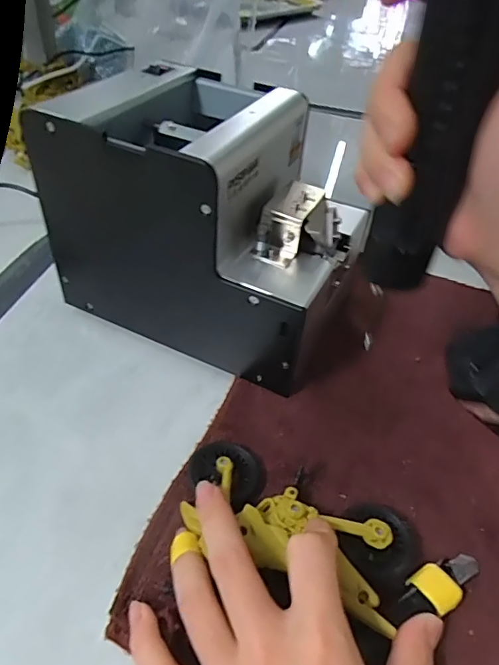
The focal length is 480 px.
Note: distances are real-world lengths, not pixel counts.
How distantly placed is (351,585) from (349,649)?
0.137ft

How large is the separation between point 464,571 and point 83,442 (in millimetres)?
215

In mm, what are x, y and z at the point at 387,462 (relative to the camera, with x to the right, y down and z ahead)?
(81, 76, 284)

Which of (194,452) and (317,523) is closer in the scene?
(317,523)

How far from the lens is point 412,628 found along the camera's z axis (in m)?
0.210

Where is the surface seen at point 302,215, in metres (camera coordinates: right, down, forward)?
(0.032, -0.070, 0.288)

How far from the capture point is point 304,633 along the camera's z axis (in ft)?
0.584

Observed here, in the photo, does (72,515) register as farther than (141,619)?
Yes

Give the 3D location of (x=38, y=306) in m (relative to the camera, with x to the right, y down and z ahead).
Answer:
(-0.157, -0.019, 0.359)

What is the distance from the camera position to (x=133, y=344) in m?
0.339

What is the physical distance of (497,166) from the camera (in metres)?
0.184

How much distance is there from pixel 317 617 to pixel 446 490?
12.7cm

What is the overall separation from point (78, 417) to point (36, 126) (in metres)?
0.168

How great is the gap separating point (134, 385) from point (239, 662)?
177 millimetres

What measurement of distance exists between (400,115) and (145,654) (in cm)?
23.2

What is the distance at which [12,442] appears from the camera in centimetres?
27.9

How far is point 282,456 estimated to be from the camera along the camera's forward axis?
28.2 centimetres

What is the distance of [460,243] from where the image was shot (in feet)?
0.706

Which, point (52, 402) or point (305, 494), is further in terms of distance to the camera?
point (52, 402)

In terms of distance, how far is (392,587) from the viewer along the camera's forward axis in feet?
0.744

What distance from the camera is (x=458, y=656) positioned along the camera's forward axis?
0.215 metres

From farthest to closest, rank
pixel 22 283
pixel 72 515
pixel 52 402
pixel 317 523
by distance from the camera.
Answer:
pixel 22 283
pixel 52 402
pixel 72 515
pixel 317 523

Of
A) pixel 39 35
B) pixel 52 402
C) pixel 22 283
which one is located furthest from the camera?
pixel 39 35
